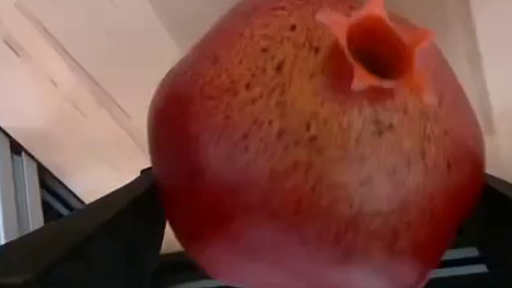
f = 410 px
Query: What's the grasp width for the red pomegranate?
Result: Around 64 mm
